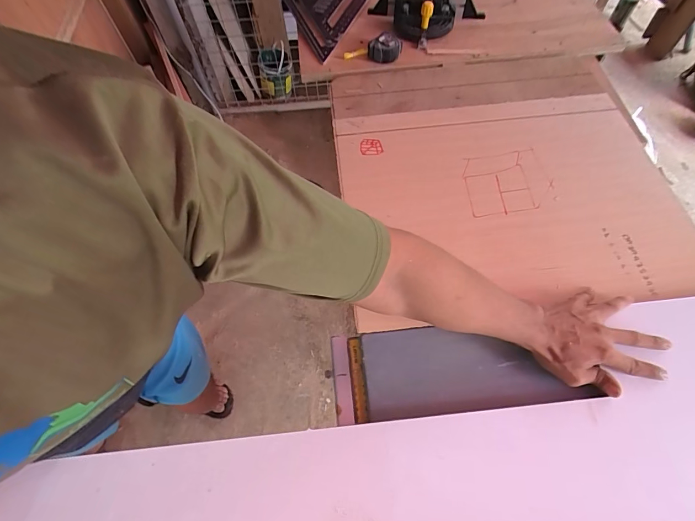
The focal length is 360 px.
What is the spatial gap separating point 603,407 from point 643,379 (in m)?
0.07

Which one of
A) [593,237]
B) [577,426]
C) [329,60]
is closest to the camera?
[577,426]

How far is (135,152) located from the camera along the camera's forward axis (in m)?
0.17

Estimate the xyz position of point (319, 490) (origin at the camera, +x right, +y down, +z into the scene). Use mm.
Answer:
(-32, 267, 417)

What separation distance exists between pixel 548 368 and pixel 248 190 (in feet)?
1.45

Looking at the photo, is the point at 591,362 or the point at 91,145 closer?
the point at 91,145

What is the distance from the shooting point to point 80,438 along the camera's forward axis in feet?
1.43

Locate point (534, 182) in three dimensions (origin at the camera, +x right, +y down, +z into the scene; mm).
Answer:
(332, -137, 638)

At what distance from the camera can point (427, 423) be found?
0.44 m

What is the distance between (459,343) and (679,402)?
0.27 meters

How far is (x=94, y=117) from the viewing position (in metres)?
0.15

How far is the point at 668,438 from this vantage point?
1.424 feet

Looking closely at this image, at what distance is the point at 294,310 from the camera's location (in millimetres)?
1392

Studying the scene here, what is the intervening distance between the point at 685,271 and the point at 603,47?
587 mm

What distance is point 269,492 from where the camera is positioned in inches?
16.45

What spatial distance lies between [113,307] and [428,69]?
0.79 m

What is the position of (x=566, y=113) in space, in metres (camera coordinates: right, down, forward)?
(0.441, -0.294, 0.723)

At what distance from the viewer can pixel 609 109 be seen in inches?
28.39

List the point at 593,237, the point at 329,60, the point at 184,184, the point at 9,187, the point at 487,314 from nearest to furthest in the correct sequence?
the point at 9,187
the point at 184,184
the point at 487,314
the point at 593,237
the point at 329,60

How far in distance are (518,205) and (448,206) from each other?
123mm

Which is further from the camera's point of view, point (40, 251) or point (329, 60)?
point (329, 60)

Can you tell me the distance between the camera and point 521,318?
0.43 metres

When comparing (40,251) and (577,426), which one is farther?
(577,426)
